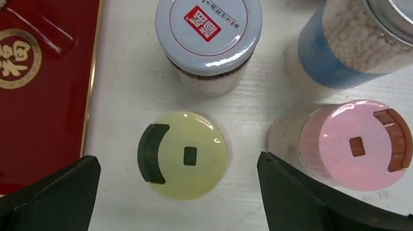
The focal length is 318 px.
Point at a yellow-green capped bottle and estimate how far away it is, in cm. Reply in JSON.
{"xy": [200, 165], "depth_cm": 16.3}
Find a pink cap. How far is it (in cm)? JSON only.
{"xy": [355, 145], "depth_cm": 15.8}
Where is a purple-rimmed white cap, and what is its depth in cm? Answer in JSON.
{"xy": [209, 18], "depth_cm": 18.0}
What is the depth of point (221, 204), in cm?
26.5
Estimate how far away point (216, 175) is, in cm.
16.3
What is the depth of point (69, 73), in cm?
28.0
